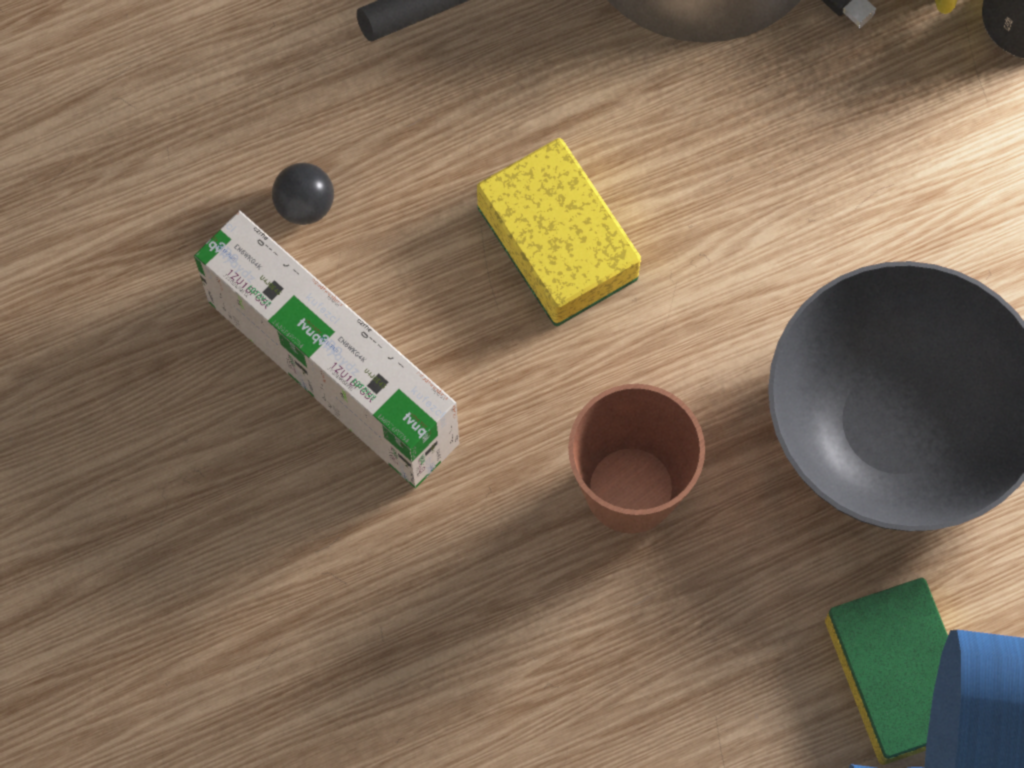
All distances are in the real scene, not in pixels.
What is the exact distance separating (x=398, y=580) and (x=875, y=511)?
11.65 inches

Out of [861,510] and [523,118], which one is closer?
[861,510]

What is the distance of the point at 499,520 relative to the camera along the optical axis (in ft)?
5.516

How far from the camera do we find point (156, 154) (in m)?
1.758

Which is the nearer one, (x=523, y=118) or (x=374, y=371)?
(x=374, y=371)

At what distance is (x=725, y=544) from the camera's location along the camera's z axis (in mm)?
1676

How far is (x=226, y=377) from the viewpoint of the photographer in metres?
1.711

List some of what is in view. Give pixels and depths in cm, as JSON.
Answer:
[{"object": "bowl", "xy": [903, 396], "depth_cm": 170.1}]

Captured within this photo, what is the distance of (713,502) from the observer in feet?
5.526

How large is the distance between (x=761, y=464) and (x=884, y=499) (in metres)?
0.080

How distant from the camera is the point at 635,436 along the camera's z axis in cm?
167.5

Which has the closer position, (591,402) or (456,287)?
(591,402)

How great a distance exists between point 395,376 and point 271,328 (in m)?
0.083

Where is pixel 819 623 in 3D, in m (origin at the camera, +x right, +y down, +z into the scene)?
(0.189, 0.147, 1.661)

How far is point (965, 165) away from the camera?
1753 mm

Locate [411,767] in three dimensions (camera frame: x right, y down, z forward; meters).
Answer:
(-0.061, 0.232, 1.634)

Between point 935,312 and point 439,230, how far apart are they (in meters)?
0.320

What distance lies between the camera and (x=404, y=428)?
160.9cm
